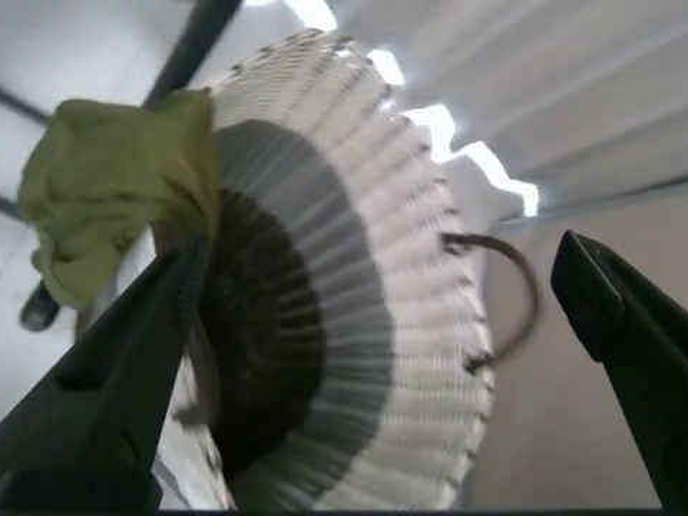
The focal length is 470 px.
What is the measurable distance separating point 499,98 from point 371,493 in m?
0.988

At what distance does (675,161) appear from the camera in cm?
115.5

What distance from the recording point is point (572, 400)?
992 millimetres

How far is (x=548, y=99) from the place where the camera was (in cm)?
109.8

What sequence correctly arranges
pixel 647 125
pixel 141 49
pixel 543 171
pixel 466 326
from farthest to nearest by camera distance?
pixel 543 171 > pixel 647 125 > pixel 141 49 > pixel 466 326

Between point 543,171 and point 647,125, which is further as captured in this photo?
point 543,171

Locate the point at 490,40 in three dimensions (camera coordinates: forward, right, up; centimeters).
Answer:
(101.1, 32.1, 47.6)

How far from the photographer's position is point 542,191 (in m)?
1.407

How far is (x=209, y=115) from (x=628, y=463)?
0.962 metres

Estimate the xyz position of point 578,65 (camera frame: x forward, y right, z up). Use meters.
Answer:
(0.997, 0.508, 0.418)

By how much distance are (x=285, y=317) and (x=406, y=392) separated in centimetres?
27.2

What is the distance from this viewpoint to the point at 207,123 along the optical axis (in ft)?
1.096

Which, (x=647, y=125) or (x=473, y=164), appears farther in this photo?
(x=473, y=164)

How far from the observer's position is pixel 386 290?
0.604 metres

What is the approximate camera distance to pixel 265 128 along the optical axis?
22.43 inches

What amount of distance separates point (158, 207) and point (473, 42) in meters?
0.959

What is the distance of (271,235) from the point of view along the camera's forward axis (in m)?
0.733

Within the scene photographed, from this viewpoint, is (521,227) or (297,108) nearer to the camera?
(297,108)

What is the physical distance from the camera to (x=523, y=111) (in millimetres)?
1150

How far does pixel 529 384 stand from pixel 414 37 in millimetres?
852

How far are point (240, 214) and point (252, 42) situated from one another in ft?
1.418

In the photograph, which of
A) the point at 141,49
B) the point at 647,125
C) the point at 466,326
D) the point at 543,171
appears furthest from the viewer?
the point at 543,171

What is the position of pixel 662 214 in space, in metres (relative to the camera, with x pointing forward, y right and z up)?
(1.021, 0.710, 0.097)
